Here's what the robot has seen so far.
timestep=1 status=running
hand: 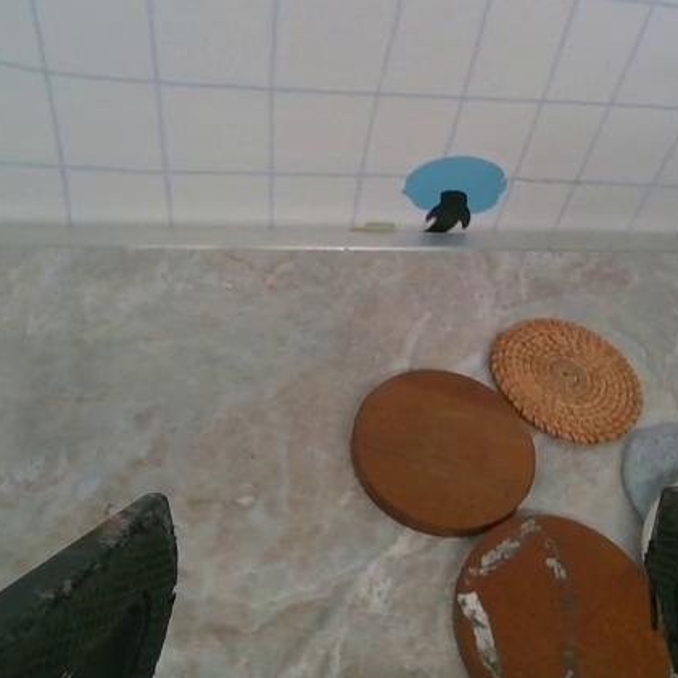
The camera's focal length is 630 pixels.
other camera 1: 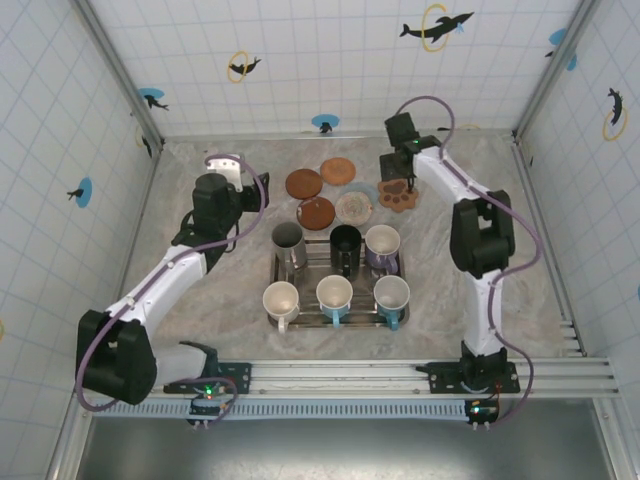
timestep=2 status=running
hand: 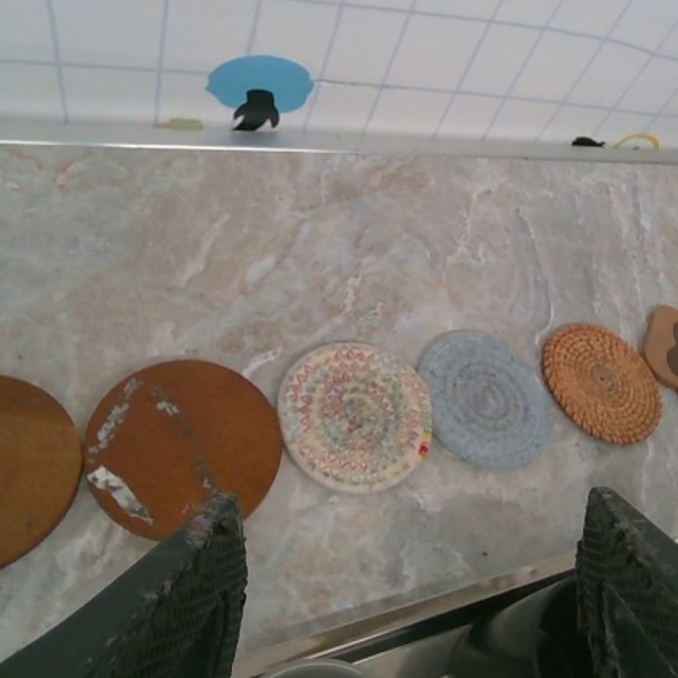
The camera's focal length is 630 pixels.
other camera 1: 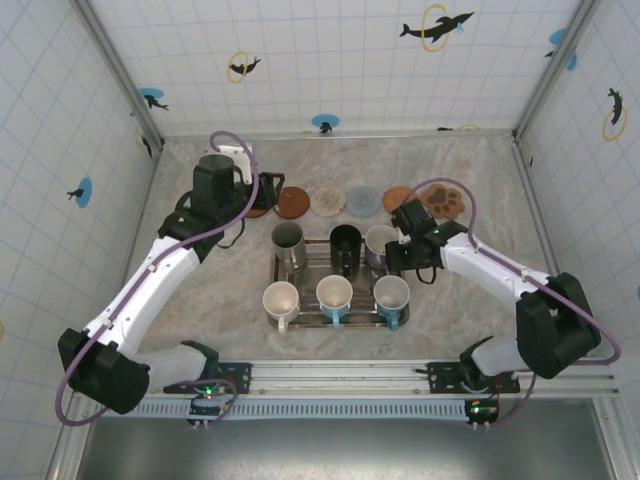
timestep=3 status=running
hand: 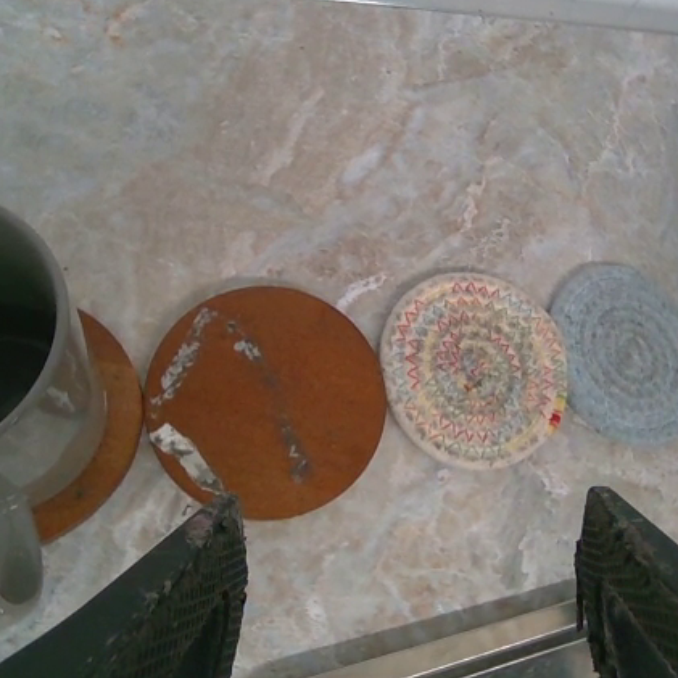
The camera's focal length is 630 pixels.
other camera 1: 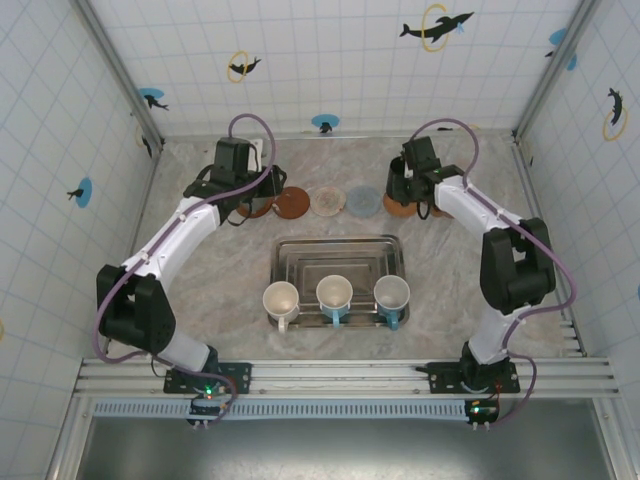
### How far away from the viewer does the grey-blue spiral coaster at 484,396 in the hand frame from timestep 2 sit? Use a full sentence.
The camera is separated from the grey-blue spiral coaster at 484,396 in the hand frame from timestep 2 by 45.8 cm.

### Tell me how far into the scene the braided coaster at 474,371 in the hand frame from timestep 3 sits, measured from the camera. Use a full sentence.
The estimated depth of the braided coaster at 474,371 in the hand frame from timestep 3 from the camera is 33.1 cm.

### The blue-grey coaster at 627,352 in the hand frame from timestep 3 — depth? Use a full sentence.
Relative to the camera, the blue-grey coaster at 627,352 in the hand frame from timestep 3 sits at a depth of 36.7 cm.

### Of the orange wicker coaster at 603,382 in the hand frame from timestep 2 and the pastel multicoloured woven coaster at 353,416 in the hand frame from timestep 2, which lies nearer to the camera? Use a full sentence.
The nearer to the camera, of the orange wicker coaster at 603,382 in the hand frame from timestep 2 and the pastel multicoloured woven coaster at 353,416 in the hand frame from timestep 2, is the pastel multicoloured woven coaster.

